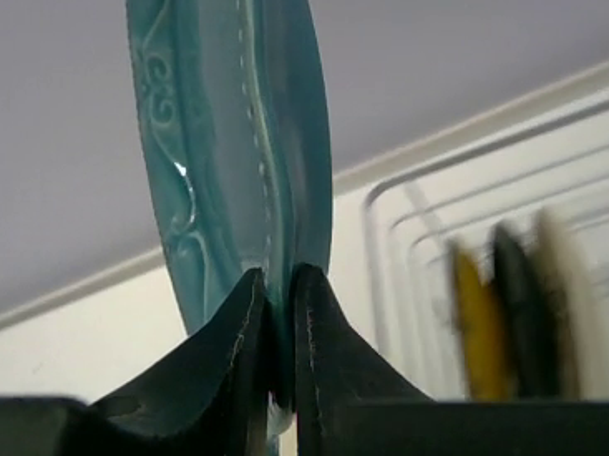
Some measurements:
From the lens, the point at <345, 330> is about 11 cm away.
The point at <528, 37> is at a depth of 58 cm.
The distance from the camera to the point at <374, 380> is 9 cm.
As for the point at <112, 123> and the point at <170, 145>, the farther away is the point at <112, 123>.
The camera sees the point at <344, 169> at a depth of 70 cm.
The straight-line distance between the point at <374, 380> and the point at <528, 37> is 57 cm.
